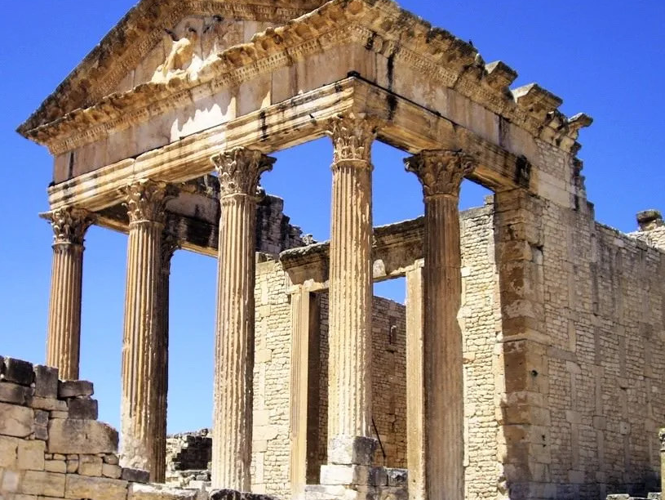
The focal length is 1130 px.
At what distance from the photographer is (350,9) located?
694 inches

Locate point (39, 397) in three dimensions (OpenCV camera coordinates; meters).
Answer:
(-2.69, 1.35, 10.38)

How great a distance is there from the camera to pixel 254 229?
19354 mm

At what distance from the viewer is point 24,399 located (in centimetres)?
1026

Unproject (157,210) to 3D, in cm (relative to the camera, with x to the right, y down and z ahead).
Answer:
(-330, -75, 2140)

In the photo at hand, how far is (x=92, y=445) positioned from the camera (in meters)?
10.7

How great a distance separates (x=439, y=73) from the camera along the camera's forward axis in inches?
755

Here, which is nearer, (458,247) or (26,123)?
(458,247)

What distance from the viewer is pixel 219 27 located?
20.3 meters

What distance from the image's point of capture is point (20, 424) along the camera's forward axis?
10233 millimetres

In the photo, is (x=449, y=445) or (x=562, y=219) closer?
(x=449, y=445)

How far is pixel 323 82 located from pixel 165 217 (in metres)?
6.04

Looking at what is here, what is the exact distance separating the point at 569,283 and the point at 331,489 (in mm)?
8998

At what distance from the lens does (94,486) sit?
423 inches

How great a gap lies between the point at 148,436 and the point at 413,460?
16.4 feet

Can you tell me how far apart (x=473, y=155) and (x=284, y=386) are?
805 centimetres

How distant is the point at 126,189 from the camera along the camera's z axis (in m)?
21.6

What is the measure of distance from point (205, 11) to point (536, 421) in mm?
9447

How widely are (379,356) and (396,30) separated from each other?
987cm

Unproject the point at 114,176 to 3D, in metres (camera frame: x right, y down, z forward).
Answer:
(-4.22, -1.43, 21.93)
